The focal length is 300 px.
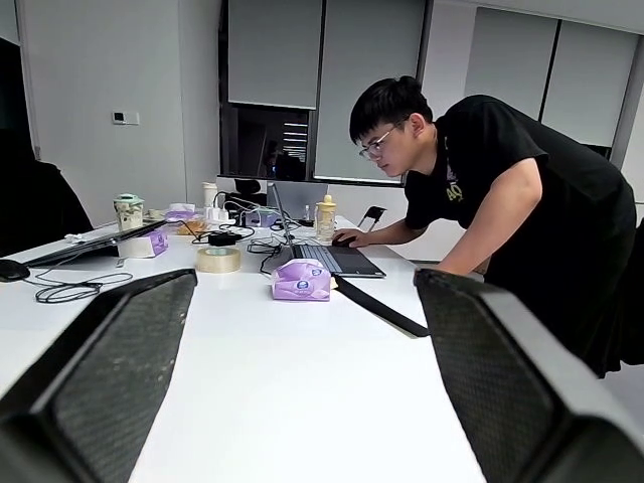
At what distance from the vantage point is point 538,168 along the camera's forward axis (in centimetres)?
73.8

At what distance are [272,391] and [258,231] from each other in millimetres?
1012

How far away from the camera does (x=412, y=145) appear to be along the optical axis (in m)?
0.85

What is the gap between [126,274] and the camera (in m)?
0.71

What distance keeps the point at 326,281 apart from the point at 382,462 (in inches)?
14.65

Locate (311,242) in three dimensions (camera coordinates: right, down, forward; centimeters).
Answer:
(-0.5, -6.7, 119.1)

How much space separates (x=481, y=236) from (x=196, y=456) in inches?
28.17

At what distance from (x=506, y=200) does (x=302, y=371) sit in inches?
24.46

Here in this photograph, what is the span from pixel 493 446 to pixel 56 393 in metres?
0.08

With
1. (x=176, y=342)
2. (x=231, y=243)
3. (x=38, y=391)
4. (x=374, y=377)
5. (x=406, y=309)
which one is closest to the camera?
(x=38, y=391)

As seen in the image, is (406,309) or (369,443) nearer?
(369,443)

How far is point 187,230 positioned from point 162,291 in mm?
1152

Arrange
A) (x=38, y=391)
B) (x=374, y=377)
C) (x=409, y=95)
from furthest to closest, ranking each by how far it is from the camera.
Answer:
(x=409, y=95) → (x=374, y=377) → (x=38, y=391)

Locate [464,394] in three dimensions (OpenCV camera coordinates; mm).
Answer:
(37, 33, 75)

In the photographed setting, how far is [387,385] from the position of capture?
0.38 metres

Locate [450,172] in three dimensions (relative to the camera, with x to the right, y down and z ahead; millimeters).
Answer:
(398, -251, 884)

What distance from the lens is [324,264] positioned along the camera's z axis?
0.86 metres

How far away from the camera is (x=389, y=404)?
1.148 ft

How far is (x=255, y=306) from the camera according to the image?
0.59 metres

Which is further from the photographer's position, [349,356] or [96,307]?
[349,356]

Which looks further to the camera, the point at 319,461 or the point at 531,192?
the point at 531,192

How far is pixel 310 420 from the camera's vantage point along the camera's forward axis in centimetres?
32.0

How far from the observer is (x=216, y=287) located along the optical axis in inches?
26.51
